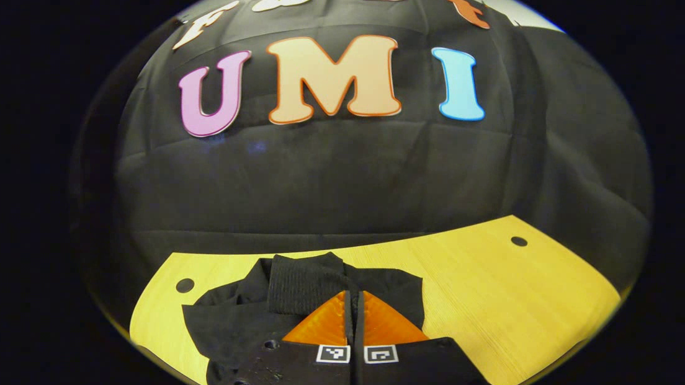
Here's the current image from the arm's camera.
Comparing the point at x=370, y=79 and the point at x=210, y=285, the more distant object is the point at x=370, y=79.
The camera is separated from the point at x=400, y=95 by 450 mm.
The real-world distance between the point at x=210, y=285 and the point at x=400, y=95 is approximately 674 mm.
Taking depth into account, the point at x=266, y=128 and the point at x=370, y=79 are 312 mm apart.
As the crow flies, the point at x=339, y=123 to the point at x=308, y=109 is 93 mm.
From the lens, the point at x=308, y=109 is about 462 mm away.
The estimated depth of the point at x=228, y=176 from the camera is 506 mm.
